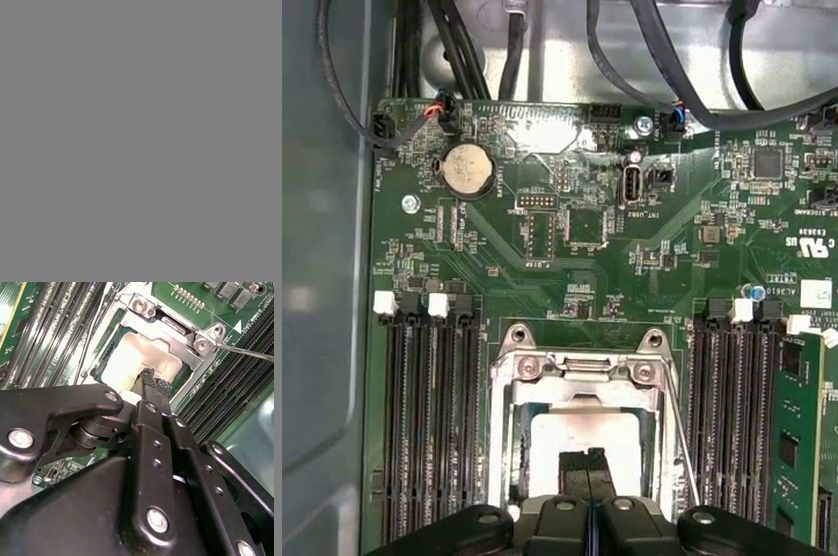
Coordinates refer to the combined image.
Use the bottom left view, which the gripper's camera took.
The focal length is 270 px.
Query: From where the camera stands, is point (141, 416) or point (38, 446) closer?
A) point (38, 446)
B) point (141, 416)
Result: A
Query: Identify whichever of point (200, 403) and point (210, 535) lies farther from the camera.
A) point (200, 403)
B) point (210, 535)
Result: A
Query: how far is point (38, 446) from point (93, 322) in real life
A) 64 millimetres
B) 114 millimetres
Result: B
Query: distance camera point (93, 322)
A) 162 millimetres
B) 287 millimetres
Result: A
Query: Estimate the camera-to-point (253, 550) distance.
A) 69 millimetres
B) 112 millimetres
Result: A
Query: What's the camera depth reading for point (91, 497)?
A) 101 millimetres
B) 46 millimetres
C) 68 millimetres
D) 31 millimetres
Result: C
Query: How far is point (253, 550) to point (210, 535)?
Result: 11 millimetres.
